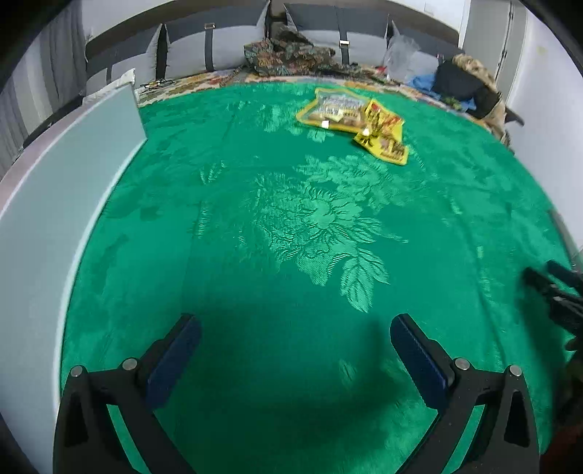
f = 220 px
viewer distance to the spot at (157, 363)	6.5 cm
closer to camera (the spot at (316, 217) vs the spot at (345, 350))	the spot at (345, 350)
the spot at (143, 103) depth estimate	59.3 cm
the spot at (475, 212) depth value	18.8 cm
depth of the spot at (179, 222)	16.3 cm
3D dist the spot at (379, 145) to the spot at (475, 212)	13.9 cm
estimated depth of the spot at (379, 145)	23.7 cm
